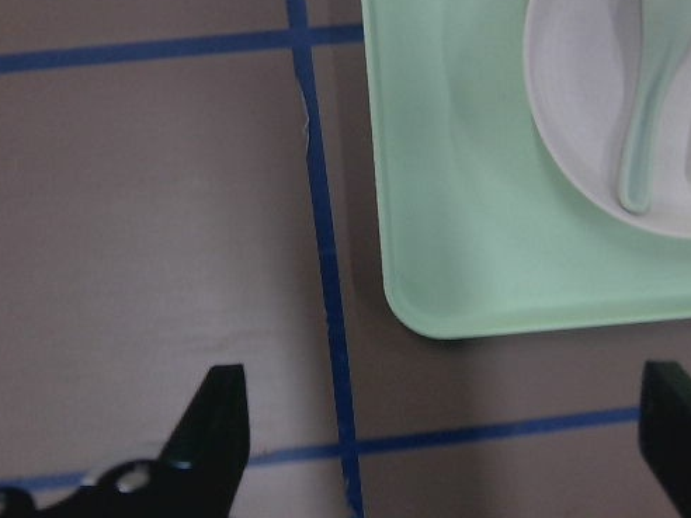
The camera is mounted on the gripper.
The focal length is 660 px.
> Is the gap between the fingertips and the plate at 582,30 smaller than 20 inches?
Yes
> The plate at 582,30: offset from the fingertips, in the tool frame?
3.2 inches to the right; 3.9 inches up; 8.2 inches forward
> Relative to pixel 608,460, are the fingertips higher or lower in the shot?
Higher
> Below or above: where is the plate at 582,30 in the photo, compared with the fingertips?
Above
